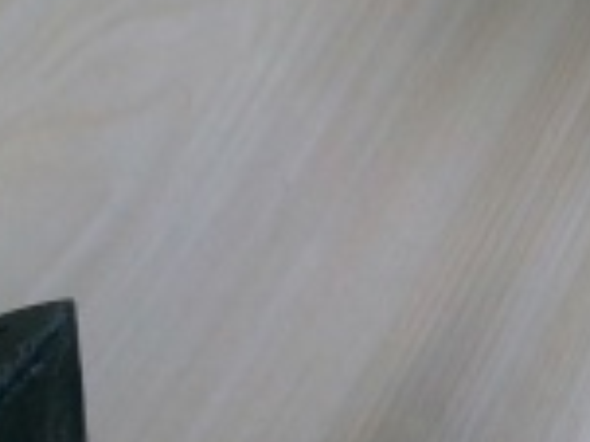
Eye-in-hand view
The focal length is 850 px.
Estimate the distance from the camera to the spot at (x=427, y=381). approx. 166 millimeters
Distance between the spot at (x=291, y=357) and the spot at (x=494, y=264) please approx. 49 millimeters
How far from the camera would you say the spot at (x=291, y=357) is? approx. 167 millimeters
How far from the camera would you say the spot at (x=205, y=177) is? approx. 189 millimeters
Give me the direct distance from the spot at (x=205, y=177) to the spot at (x=427, y=381). approx. 66 millimeters
Estimate, in the real 3D scene, the distance from the spot at (x=400, y=217) to the spot at (x=478, y=436). approx. 51 millimeters
What's the distance to the spot at (x=494, y=264) from the camera position? approx. 181 millimeters
